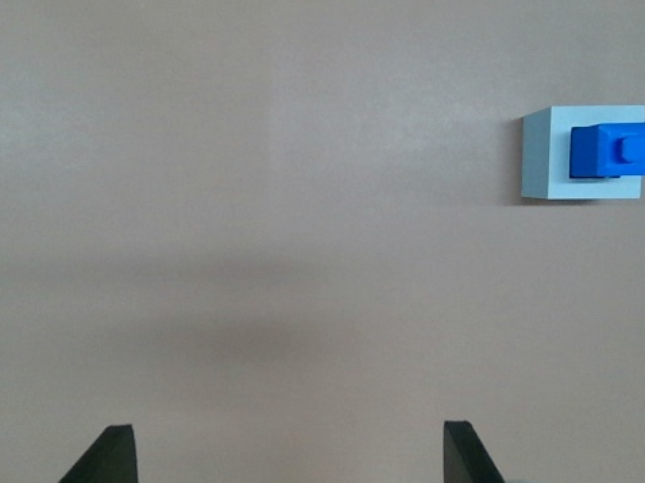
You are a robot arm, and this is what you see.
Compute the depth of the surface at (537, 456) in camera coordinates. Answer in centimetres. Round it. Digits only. 62
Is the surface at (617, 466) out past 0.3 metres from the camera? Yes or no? Yes.
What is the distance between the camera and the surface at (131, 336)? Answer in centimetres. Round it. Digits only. 62
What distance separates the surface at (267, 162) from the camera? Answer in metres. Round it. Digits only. 0.59
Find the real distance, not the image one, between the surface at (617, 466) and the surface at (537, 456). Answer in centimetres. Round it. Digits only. 10
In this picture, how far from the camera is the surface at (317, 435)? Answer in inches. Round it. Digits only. 25
